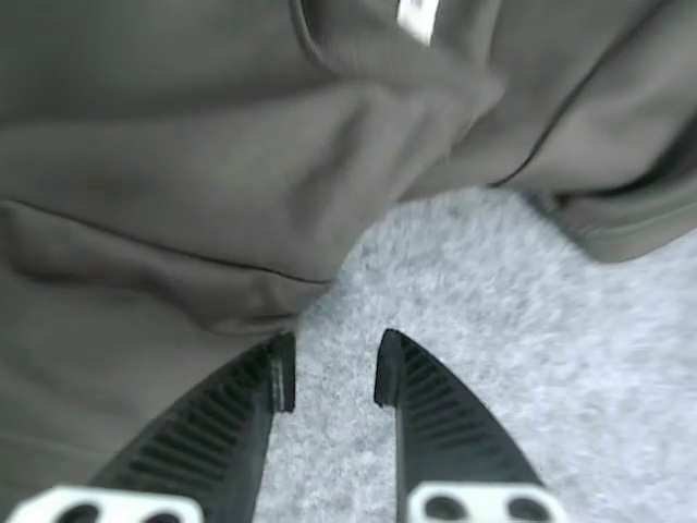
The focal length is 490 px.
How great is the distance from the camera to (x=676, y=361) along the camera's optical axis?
0.148 metres

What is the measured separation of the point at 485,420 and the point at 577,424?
73 millimetres

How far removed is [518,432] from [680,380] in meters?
0.050

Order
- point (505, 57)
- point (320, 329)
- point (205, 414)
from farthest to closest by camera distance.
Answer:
1. point (320, 329)
2. point (505, 57)
3. point (205, 414)

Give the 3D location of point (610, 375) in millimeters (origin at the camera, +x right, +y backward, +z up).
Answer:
(81, -149, -36)

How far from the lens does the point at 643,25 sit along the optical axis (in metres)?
0.133

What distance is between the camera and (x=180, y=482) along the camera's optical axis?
0.266 ft

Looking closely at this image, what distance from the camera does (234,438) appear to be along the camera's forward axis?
0.093 metres

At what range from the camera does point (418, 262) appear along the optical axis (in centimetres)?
15.1

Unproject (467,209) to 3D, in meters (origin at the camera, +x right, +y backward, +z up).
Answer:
(0.038, -0.149, 0.014)

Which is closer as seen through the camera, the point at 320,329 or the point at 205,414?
the point at 205,414

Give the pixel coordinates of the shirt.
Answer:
(217, 173)

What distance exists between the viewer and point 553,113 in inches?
5.37

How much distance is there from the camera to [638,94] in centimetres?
13.1

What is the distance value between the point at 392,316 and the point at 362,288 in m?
0.013

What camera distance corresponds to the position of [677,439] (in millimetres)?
150

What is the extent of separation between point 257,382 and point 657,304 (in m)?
0.119

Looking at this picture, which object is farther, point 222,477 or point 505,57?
point 505,57
